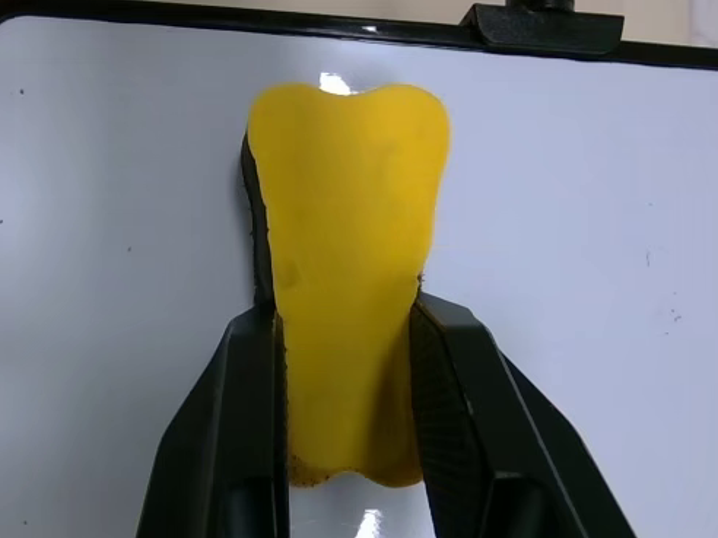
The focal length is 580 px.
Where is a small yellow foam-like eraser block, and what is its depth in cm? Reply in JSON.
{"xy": [348, 165], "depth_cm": 9.5}
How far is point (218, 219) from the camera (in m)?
0.106
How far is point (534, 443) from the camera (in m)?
0.065
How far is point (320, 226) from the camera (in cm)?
9.4
